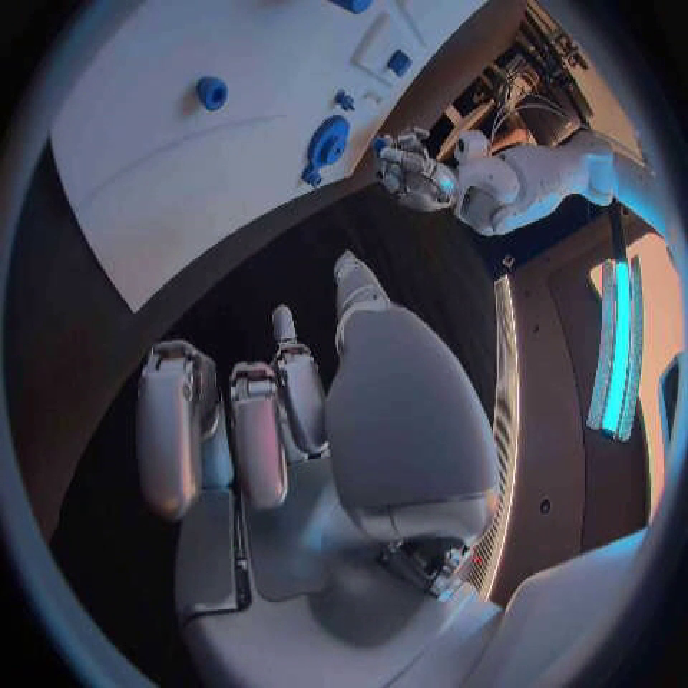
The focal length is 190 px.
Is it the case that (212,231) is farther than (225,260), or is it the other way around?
(225,260)

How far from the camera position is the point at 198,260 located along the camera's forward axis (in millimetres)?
172

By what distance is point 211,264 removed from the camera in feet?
0.65

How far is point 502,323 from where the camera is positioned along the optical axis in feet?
5.41

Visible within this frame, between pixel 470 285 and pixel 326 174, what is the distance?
1678 mm

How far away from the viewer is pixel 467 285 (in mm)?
1404

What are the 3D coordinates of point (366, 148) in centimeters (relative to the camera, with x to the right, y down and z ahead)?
(4.8, -27.5, 27.4)

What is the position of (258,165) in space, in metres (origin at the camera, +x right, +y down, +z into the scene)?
(-0.074, -0.130, 0.141)

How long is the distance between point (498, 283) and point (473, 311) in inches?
45.69

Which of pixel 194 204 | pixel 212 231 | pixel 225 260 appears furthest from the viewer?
pixel 225 260

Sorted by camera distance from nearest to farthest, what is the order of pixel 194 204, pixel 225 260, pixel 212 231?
pixel 194 204, pixel 212 231, pixel 225 260

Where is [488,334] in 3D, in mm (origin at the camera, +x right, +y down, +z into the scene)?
(1364, -63, 1470)

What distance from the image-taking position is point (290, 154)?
0.16 m

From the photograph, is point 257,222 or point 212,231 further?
point 257,222

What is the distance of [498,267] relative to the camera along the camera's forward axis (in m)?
1.98

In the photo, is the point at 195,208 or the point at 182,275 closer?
the point at 195,208

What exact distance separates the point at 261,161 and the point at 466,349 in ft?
4.64

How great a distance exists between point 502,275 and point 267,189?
2.91 metres

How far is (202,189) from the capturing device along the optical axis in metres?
0.11

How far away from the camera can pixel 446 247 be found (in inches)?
52.25

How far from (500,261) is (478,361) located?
159.1cm

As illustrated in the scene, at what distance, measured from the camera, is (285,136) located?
0.14 meters

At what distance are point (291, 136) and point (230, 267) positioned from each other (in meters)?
0.16
